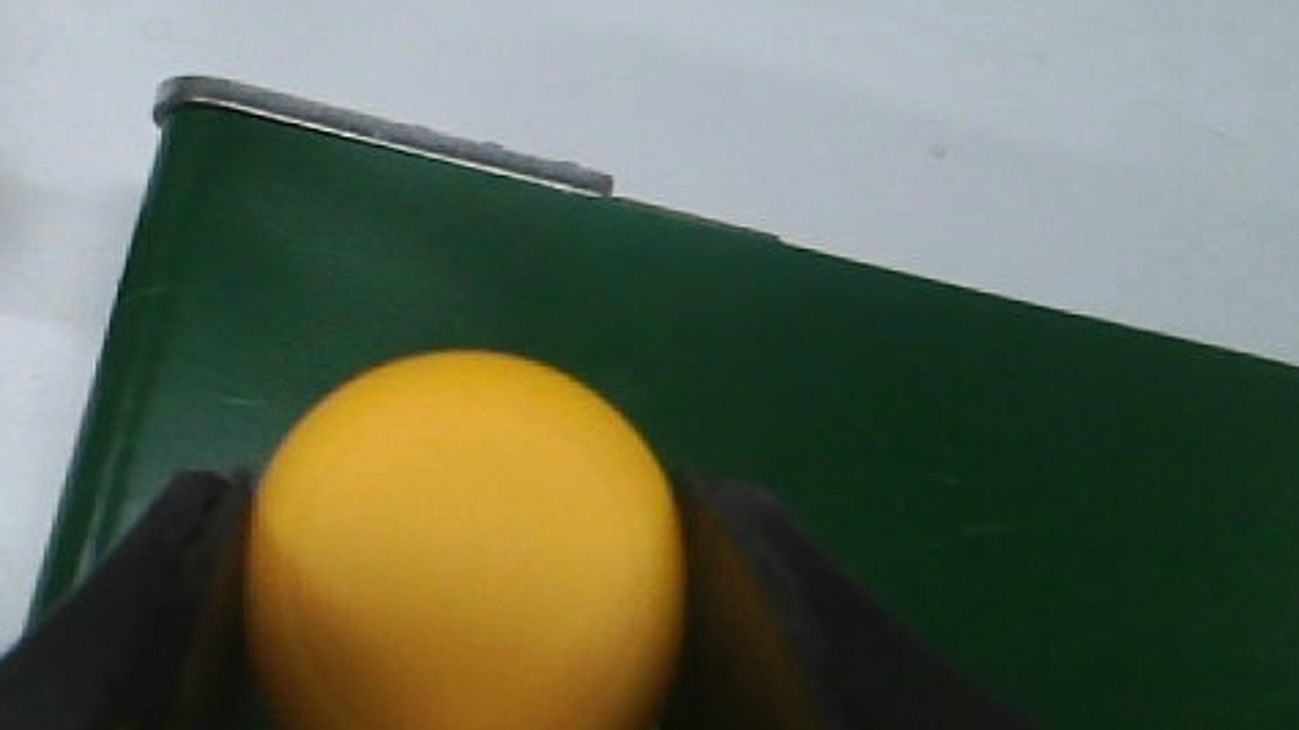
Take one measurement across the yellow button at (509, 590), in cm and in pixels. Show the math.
True size ≈ 3.8 cm
Edge pixels: (247, 590), (682, 590)
Apparent size = 682 - 247 = 435 px
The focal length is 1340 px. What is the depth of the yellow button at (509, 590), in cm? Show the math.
Depth = focal length * true size / apparent size = 1340 * 3.8 / 435 = 11.7 cm
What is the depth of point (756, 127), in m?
0.33
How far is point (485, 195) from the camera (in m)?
0.23
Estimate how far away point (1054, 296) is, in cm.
33.0
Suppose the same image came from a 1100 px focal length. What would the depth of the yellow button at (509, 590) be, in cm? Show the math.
Depth = focal length * true size / apparent size = 1100 * 3.8 / 435 = 9.6 cm
